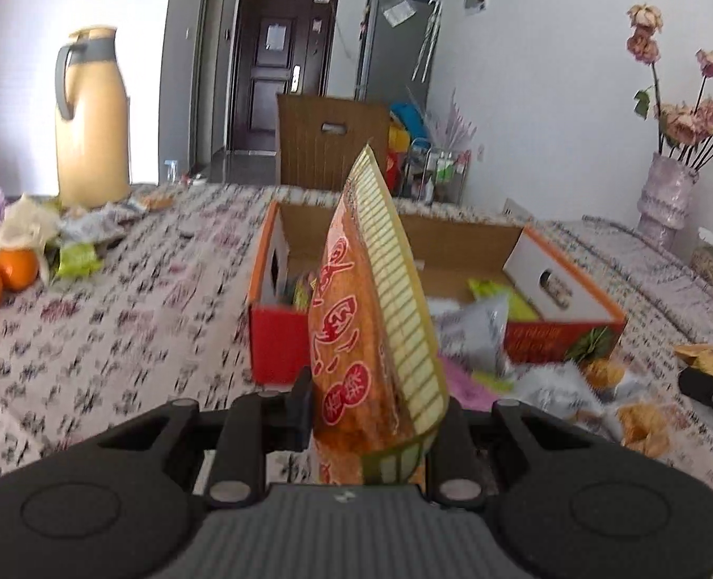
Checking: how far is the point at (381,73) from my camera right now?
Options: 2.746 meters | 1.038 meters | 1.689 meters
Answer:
2.746 meters
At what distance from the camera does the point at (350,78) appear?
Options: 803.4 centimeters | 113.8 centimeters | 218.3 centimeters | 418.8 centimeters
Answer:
418.8 centimeters
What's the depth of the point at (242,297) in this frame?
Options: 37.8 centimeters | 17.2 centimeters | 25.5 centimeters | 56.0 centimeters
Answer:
37.8 centimeters
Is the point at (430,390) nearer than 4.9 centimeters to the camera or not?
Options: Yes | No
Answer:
No
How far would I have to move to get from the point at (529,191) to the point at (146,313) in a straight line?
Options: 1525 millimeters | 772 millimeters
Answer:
1525 millimeters
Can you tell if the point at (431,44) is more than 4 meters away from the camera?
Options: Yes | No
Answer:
No
